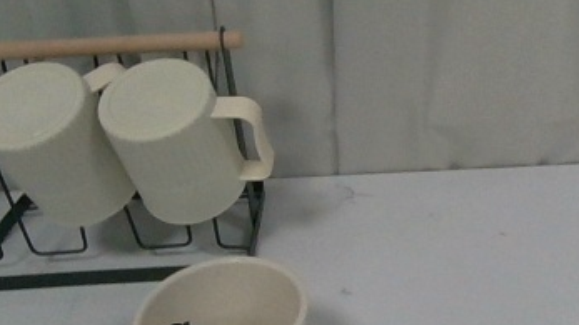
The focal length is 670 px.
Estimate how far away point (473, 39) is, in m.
0.551
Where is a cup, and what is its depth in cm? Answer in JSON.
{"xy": [34, 119], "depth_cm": 42.0}
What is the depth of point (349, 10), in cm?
53.0
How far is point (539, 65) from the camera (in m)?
0.571
